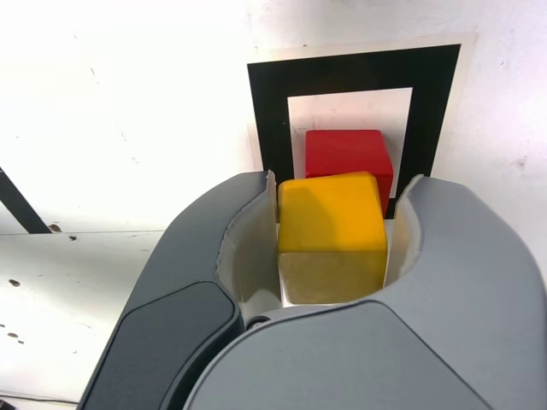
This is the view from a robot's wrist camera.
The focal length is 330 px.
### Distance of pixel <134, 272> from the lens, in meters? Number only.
0.28

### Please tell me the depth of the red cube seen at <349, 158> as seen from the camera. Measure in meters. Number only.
0.16

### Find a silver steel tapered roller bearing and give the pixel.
No silver steel tapered roller bearing visible

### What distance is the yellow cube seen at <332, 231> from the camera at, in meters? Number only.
0.12

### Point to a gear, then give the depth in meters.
Not visible

